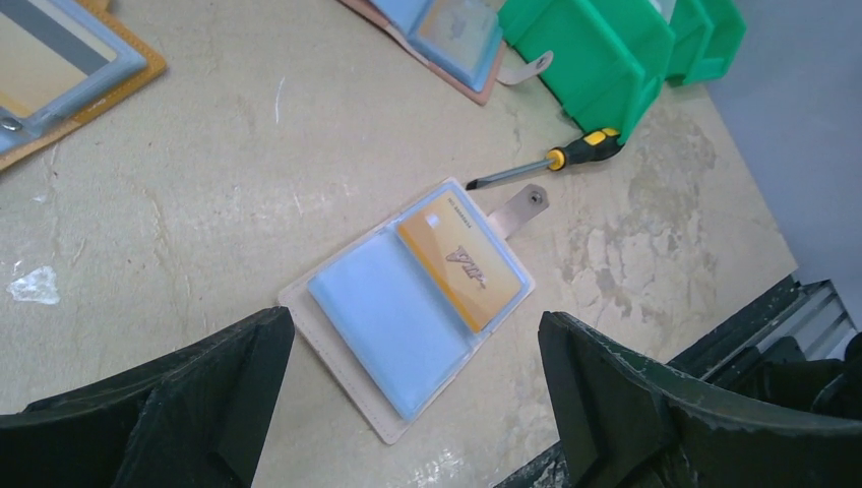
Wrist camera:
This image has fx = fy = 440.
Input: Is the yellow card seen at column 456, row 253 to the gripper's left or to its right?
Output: Right
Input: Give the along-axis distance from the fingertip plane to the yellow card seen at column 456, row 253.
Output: 11.0 cm
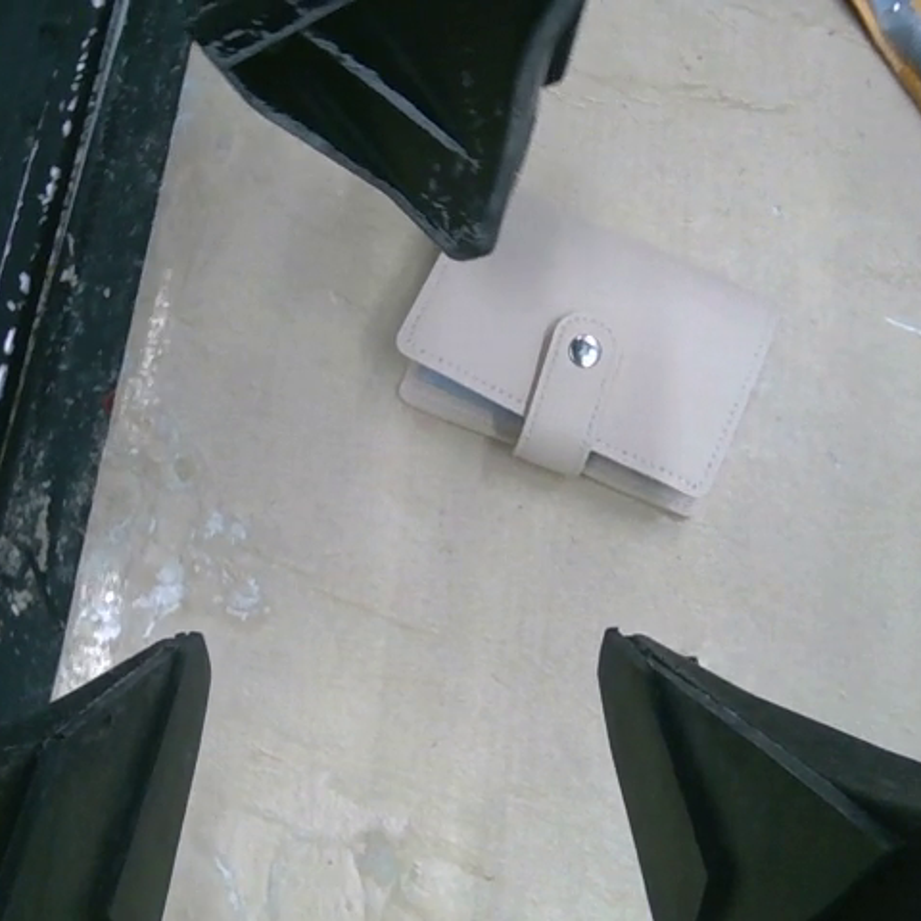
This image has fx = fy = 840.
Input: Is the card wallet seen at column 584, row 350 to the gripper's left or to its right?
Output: Right
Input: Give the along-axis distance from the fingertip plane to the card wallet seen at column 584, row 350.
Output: 11.5 cm
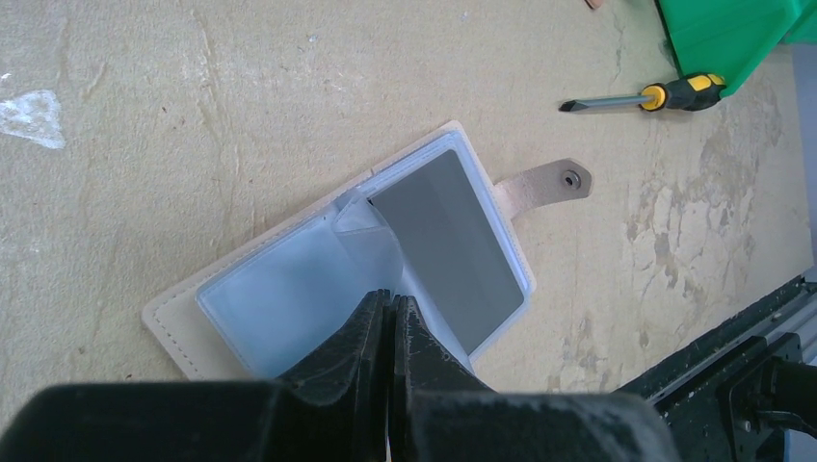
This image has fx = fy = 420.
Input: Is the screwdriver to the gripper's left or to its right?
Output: Right
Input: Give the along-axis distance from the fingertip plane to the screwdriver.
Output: 20.9 cm
